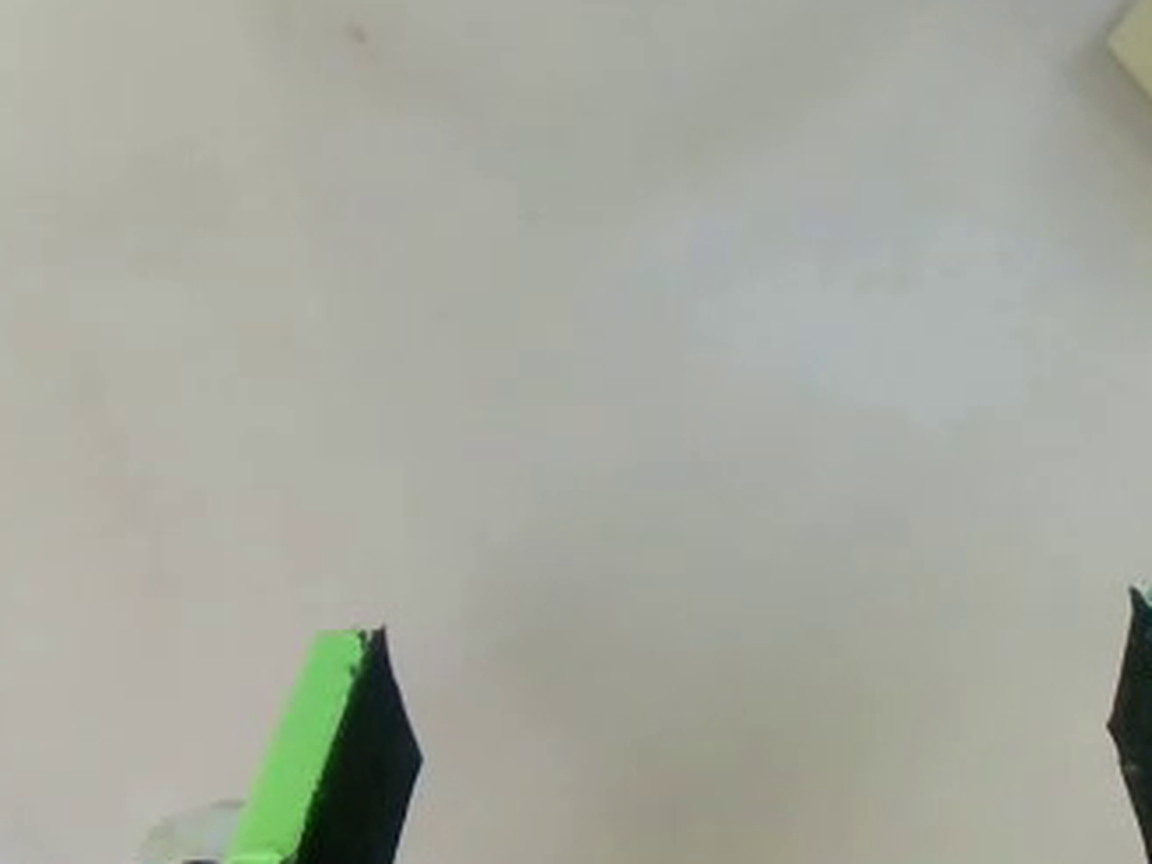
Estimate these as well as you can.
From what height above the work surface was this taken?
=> The camera is at 16.7 in.
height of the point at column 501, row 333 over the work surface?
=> It's 0.0 in up.
